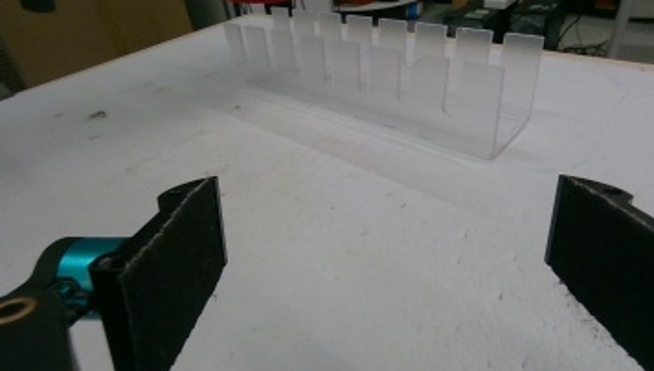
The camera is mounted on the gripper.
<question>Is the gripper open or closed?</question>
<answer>The gripper is open.</answer>
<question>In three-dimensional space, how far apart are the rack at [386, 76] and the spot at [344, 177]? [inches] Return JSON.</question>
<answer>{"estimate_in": 3.3}</answer>
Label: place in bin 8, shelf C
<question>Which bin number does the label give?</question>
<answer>Bin 8</answer>
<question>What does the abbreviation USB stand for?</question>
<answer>Universal Serial Bus</answer>
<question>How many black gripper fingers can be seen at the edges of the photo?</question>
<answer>There are two black gripper fingers.</answer>
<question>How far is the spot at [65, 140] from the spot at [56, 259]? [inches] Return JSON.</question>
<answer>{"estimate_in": 15.0}</answer>
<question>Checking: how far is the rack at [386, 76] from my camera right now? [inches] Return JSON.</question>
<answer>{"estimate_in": 11.5}</answer>
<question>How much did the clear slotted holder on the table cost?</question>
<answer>The photo can't show what the holder cost.</answer>
